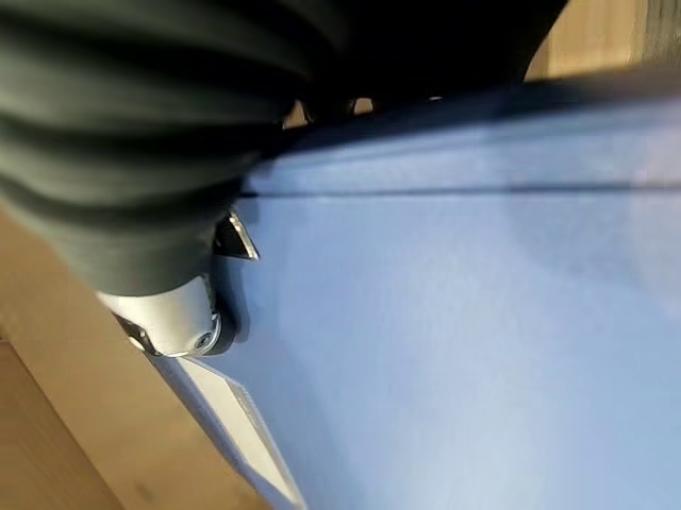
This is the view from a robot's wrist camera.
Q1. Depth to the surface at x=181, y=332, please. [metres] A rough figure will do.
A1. approx. 0.09 m

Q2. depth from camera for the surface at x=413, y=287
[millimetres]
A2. approx. 54 mm

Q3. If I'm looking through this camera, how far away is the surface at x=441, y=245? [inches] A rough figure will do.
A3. approx. 2 in

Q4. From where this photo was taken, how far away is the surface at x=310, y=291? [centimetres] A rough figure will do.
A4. approx. 8 cm

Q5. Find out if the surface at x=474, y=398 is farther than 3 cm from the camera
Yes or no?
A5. yes

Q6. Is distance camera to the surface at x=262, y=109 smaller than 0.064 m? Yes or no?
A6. yes

